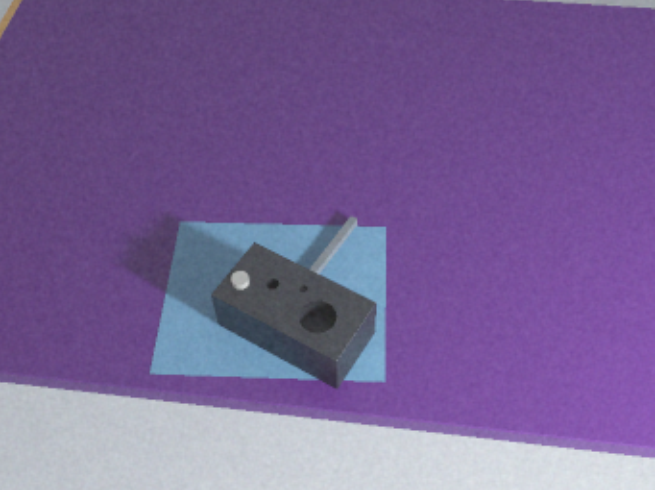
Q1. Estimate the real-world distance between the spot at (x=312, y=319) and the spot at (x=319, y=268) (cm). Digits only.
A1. 10.5

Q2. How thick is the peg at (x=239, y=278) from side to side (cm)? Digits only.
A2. 2.2

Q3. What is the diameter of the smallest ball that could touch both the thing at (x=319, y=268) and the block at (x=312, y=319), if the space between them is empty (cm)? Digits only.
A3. 3.4

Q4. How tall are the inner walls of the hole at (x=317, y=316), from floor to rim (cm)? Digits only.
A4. 3.2

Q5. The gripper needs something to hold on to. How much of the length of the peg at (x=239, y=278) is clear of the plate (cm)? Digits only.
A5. 1.0

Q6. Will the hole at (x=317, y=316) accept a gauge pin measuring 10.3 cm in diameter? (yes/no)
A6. No.

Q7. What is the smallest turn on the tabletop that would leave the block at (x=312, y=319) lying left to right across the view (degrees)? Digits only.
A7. 31

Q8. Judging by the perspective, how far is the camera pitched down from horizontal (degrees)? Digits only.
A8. 53

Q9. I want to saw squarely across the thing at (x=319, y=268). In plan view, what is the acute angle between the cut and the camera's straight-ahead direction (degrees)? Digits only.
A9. 58

